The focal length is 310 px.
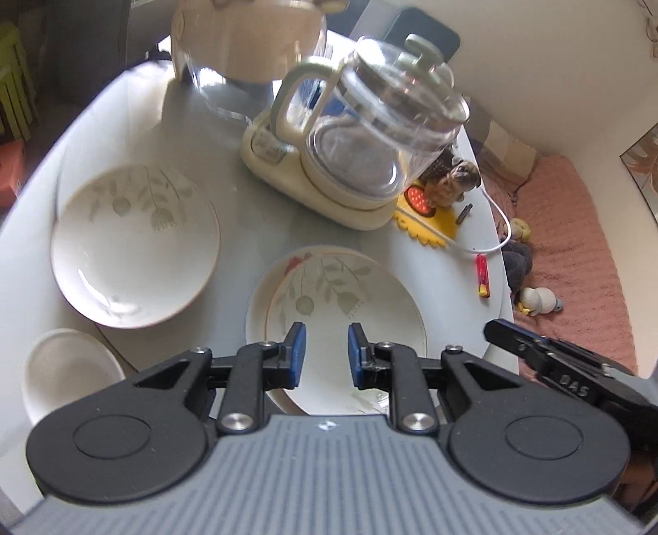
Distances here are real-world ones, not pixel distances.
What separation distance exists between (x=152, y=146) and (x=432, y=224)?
0.459 meters

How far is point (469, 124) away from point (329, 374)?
1.604 metres

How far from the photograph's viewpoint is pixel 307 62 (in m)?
0.283

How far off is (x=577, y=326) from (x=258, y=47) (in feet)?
5.222

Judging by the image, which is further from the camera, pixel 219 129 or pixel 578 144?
pixel 578 144

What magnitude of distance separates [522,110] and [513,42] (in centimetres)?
44.4

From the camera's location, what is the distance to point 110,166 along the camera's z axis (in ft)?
1.029

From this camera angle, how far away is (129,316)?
24.2 cm

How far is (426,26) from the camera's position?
45.09 inches

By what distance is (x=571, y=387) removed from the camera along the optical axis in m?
0.130

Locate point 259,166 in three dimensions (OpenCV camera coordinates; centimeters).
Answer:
(-8.6, -11.8, 36.8)

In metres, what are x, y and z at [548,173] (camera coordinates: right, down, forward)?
(1.375, -0.546, 1.516)

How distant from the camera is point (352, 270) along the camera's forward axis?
1.152 ft

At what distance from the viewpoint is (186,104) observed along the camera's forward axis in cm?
41.0

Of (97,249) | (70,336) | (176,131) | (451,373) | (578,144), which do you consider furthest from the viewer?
(578,144)

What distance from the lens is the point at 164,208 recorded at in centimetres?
31.2

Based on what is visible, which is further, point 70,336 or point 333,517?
point 70,336

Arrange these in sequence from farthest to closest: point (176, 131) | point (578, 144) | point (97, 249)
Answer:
point (578, 144), point (176, 131), point (97, 249)

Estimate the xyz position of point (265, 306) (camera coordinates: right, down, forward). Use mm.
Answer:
(-59, 43, 281)

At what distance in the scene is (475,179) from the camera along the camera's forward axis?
464 millimetres

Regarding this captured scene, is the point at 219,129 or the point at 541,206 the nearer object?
the point at 219,129

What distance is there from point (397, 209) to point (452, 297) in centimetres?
16.5

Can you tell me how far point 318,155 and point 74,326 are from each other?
1.155ft
